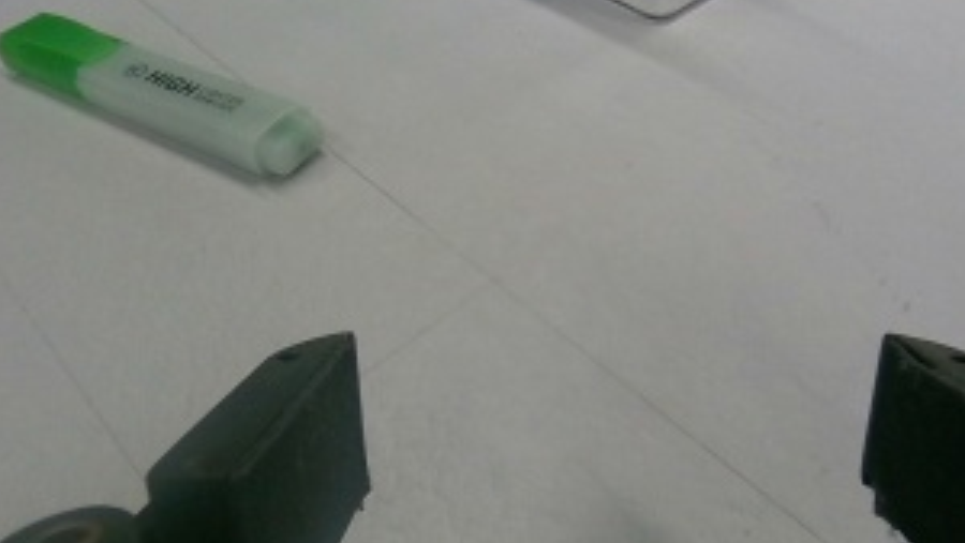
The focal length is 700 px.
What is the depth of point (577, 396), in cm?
16.6
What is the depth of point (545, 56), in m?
0.25
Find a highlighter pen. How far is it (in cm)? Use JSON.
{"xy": [220, 117], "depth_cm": 20.2}
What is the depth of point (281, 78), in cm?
23.8
